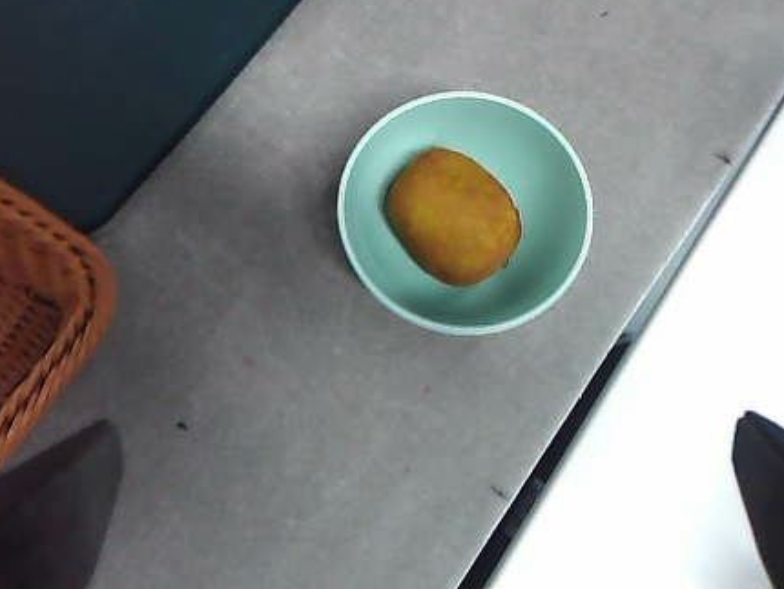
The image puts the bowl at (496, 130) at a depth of 0.42 metres.
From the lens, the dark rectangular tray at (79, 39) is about 0.46 metres away.
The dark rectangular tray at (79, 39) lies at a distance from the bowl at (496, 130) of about 0.24 metres.
